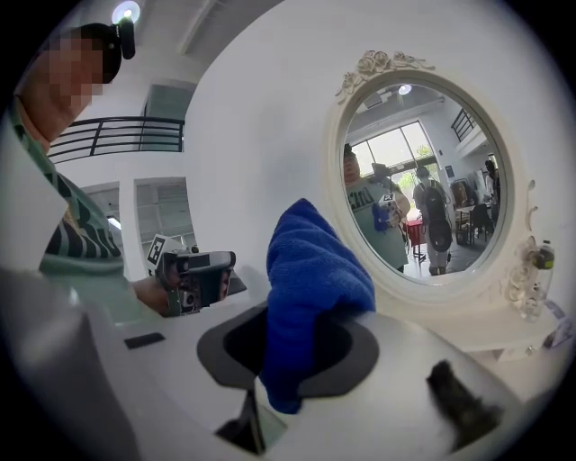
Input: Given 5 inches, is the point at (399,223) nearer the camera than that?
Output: No.
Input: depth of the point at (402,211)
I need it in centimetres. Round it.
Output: 30 centimetres.
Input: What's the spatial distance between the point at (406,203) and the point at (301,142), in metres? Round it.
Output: 0.39 metres.
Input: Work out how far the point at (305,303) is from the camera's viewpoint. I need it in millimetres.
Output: 77 millimetres.
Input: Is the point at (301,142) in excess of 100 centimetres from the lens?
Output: No.
